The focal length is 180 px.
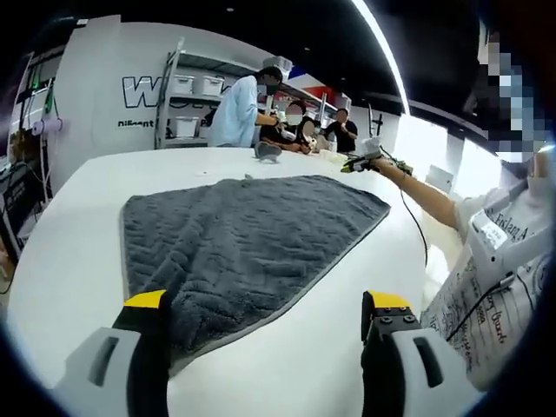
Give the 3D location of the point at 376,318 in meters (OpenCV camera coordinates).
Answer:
(0.052, 0.054, 0.069)

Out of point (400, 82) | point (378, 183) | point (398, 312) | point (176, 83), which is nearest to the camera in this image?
point (398, 312)

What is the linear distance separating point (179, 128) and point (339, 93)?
466.9cm

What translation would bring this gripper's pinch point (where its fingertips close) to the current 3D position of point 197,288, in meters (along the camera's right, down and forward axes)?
(-0.061, 0.016, 0.011)

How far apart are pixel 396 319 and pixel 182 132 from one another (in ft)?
8.033

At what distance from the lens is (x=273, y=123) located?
137.8cm

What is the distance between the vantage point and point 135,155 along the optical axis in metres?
0.685

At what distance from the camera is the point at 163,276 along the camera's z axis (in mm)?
141

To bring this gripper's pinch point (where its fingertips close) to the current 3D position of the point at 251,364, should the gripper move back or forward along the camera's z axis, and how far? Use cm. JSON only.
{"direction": "back", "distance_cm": 2.4}

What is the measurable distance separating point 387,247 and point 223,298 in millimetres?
301

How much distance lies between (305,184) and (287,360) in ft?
1.601

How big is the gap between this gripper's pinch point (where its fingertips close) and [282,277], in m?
0.066

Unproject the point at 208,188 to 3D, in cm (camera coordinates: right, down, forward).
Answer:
(-13.8, -4.7, 37.0)

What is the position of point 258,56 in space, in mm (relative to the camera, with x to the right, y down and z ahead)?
(-266, -2817, 2479)

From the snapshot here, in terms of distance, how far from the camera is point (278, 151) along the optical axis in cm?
84.4

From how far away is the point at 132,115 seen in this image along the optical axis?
1.621 meters

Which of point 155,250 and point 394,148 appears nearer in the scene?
point 155,250

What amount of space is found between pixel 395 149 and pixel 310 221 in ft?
19.286

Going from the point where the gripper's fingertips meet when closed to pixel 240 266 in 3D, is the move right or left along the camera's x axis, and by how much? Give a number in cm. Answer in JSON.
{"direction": "left", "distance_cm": 3.3}

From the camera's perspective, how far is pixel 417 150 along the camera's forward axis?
13.094 feet

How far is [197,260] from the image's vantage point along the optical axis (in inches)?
6.99

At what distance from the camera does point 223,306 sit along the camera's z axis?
0.127 meters

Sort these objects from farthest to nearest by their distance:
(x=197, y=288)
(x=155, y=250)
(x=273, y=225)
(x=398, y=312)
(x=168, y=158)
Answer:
(x=168, y=158)
(x=273, y=225)
(x=155, y=250)
(x=197, y=288)
(x=398, y=312)

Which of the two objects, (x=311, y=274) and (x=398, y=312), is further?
(x=311, y=274)

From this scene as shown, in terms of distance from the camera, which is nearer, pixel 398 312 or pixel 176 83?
pixel 398 312

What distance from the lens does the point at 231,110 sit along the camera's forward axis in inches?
47.47

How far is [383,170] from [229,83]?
291.9cm
